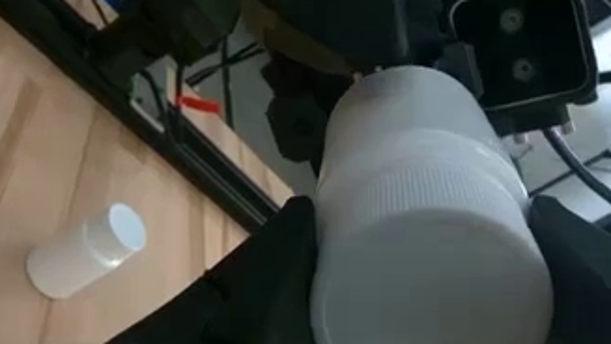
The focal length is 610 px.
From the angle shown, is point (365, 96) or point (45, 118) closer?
point (365, 96)

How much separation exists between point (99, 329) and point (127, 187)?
0.519 feet

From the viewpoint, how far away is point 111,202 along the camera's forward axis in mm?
553

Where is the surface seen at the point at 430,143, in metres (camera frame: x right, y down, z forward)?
(0.022, -0.005, 0.103)

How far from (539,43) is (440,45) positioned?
0.031m

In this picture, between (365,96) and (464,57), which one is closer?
(365,96)

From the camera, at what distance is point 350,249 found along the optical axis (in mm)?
87

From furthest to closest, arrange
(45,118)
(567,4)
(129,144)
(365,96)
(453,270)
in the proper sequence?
(129,144), (45,118), (567,4), (365,96), (453,270)

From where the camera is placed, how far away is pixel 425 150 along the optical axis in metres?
0.101

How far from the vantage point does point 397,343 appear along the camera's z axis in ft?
0.296

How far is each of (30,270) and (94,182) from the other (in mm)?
130

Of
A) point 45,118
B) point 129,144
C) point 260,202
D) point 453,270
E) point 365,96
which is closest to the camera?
point 453,270

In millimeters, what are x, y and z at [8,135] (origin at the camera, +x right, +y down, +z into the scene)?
(-222, -29, 484)

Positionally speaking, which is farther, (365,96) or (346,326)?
(365,96)

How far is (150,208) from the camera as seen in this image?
0.603 metres

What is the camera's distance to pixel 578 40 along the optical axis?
0.574 feet

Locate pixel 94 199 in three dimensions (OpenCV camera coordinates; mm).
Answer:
(-174, 21, 534)

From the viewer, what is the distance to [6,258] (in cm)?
42.3

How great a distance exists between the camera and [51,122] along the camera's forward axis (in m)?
0.536

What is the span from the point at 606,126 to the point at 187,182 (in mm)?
4647

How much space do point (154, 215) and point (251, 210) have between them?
0.587 ft

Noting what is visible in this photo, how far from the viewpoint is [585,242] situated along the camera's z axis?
0.084 meters
